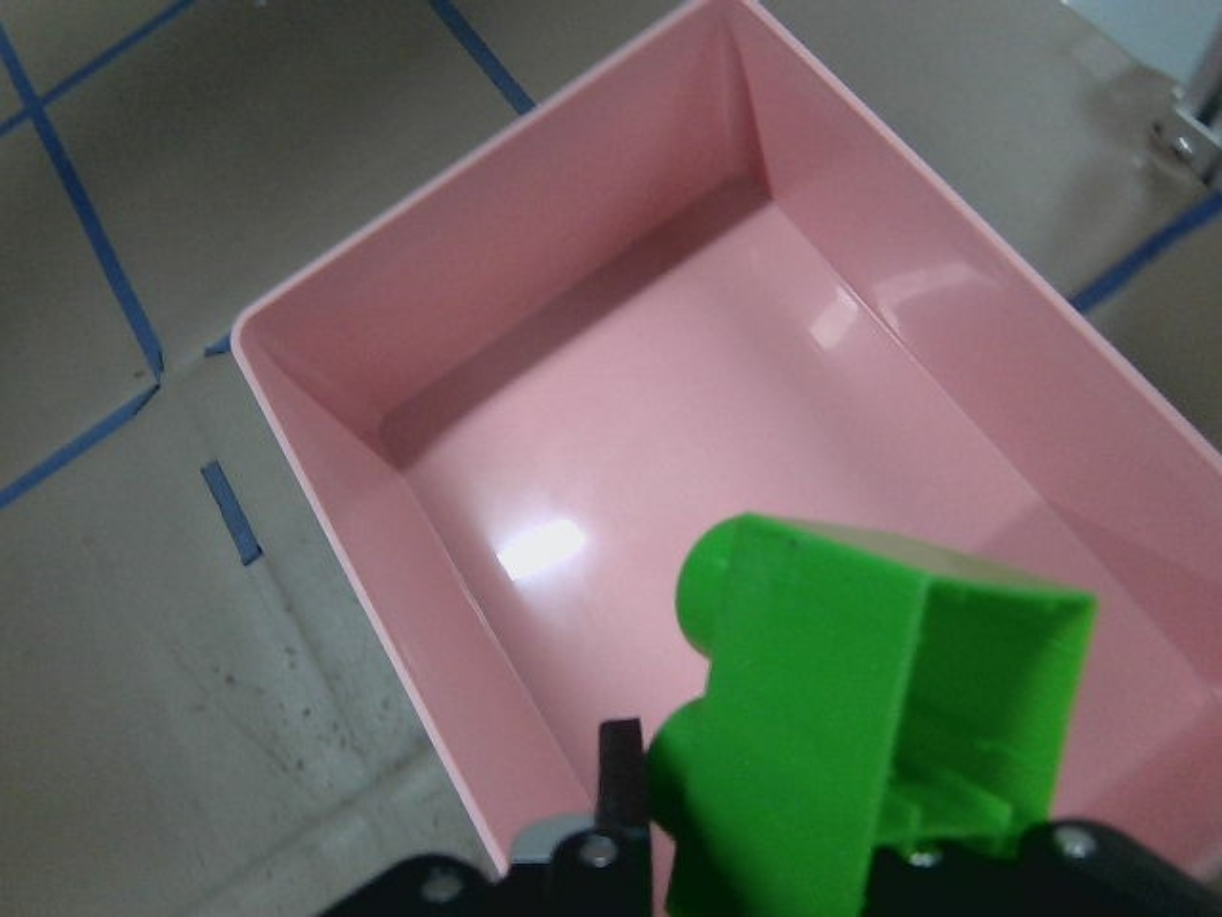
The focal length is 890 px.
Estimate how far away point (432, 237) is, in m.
0.360
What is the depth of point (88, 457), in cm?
46.5
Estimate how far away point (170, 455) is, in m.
0.455
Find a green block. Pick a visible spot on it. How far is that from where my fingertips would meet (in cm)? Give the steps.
Where the fingertips would meet: at (680, 778), depth ≈ 16.0 cm
Green block: at (884, 705), depth ≈ 9.9 cm
Ahead = object depth - fingertip depth = 9.9 - 16.0 = -6.1 cm
Right of the fingertips ≈ 1.8 cm
Down from the fingertips ≈ -3.0 cm
Straight-line distance = √(ahead² + right² + down²) = √((-6.1)² + 1.8² + (-3.0)²) = 7.0 cm
